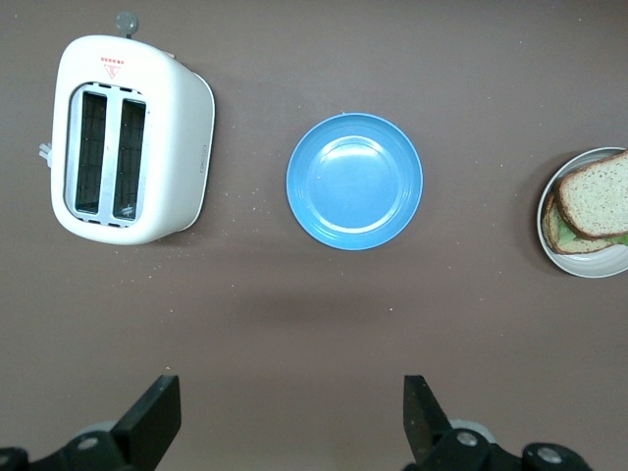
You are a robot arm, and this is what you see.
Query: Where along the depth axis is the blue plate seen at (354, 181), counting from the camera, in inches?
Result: Roughly 22.4 in.
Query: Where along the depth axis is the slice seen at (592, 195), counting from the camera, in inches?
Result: Roughly 20.7 in.
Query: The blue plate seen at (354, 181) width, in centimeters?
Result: Roughly 19.7 cm.
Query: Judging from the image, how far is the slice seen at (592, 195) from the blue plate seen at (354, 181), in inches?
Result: Roughly 13.1 in.
